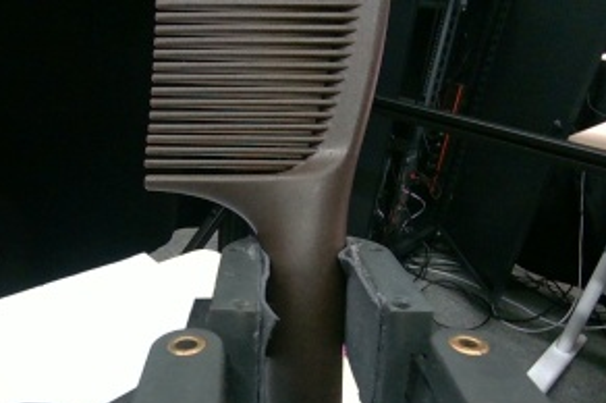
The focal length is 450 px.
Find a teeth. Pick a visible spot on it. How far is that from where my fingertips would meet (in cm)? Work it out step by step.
Where the fingertips would meet: pixel (300, 275), depth ≈ 11.2 cm
Teeth: pixel (248, 65), depth ≈ 9.4 cm
Forward = object depth - fingertip depth = 9.4 - 11.2 = -1.8 cm
Right of the fingertips ≈ -1.2 cm
Down from the fingertips ≈ -4.5 cm
Straight-line distance = √(forward² + right² + down²) = √((-1.8)² + (-1.2)² + (-4.5)²) = 5.0 cm
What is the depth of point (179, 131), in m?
0.097
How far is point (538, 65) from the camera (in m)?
1.329
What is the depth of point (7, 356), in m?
0.374
